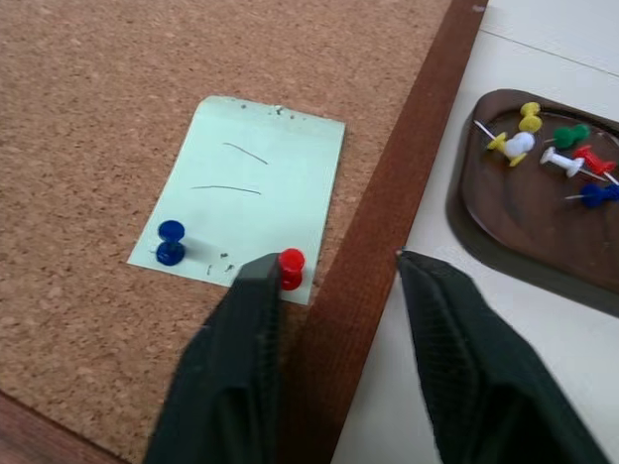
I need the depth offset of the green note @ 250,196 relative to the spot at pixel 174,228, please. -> ~2.1 cm
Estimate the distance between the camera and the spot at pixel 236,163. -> ~12.5 cm
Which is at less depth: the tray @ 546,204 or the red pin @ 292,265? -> The red pin
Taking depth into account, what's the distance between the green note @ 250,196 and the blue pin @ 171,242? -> ~3.0 cm
